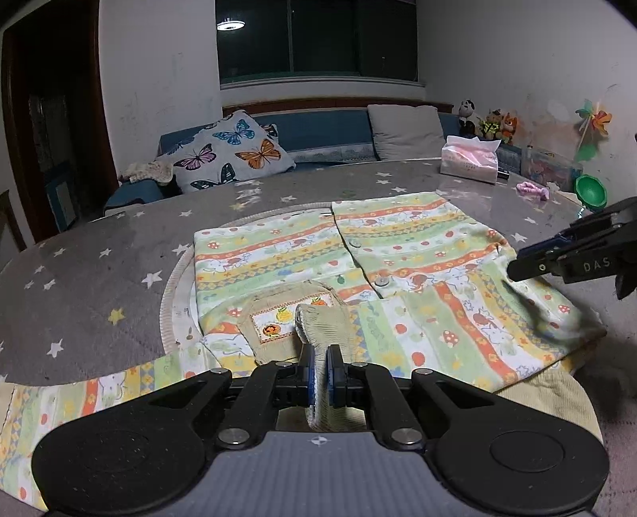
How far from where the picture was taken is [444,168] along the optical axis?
0.539m

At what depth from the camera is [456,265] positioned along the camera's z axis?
0.899 ft

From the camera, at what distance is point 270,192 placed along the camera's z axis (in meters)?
0.463

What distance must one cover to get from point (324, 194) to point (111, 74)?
1.883 m

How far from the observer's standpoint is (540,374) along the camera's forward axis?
0.487 ft

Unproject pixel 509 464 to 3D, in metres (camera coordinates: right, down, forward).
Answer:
(0.040, 0.039, 0.044)

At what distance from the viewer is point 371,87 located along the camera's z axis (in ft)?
7.505

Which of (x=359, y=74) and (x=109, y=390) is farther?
(x=359, y=74)

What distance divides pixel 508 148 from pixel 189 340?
2308 millimetres

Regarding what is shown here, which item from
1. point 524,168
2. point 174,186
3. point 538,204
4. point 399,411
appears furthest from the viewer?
point 524,168

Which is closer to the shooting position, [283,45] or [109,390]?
[109,390]

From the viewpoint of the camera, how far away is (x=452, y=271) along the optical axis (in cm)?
26.6

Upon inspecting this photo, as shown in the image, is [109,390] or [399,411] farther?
[109,390]

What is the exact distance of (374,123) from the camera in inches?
71.16

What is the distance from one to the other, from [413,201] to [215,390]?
379mm

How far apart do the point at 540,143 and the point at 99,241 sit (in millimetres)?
2462

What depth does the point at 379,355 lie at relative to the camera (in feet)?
0.575

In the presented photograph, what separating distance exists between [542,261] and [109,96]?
2.153m

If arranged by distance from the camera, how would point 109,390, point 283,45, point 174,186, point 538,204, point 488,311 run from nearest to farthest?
point 109,390 < point 488,311 < point 538,204 < point 174,186 < point 283,45

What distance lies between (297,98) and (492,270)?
2229 mm

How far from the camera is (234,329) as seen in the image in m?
0.211

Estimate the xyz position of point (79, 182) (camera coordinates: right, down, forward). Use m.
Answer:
(-2.780, -1.122, 2.422)

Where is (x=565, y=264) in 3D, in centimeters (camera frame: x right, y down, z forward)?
(17.0, -1.1, 15.5)
